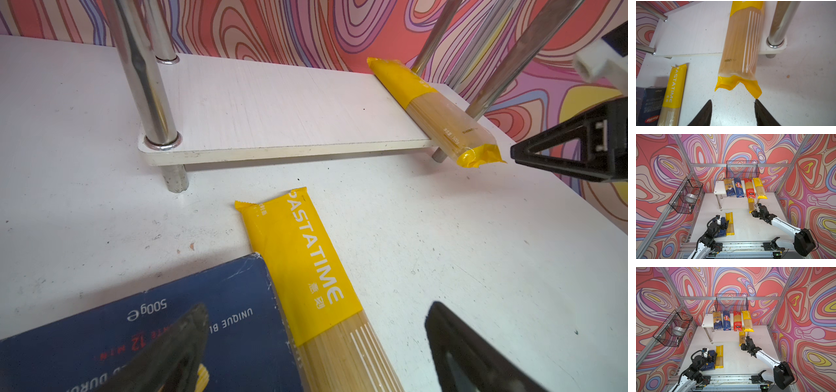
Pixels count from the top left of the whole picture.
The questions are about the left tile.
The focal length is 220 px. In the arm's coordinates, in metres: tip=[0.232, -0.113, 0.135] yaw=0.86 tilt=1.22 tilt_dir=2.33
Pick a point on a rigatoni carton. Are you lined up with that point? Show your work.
Rigatoni carton: pixel (231, 297)
Spot straight below the gripper: (290, 345)
Gap right in the image ≈ -0.039 m
Gap up in the image ≈ 0.023 m
Image right, in the arm's axes = (cos(yaw), sin(yaw)) = (cos(0.86), sin(0.86)) = (0.652, 0.758)
Image up, in the arm's axes = (-sin(yaw), cos(yaw)) = (-0.758, 0.652)
Move = gap right · image right + gap up · image up = -0.039 · (0.652, 0.758) + 0.023 · (-0.758, 0.652) = (-0.043, -0.015) m
Target = tip + move = (0.232, -0.113) + (-0.043, -0.015) = (0.189, -0.128) m
Length of the move = √((-0.043)² + (-0.015)²) = 0.046 m
Lined up (within 0.02 m)? 0.046 ≥ 0.02, so no
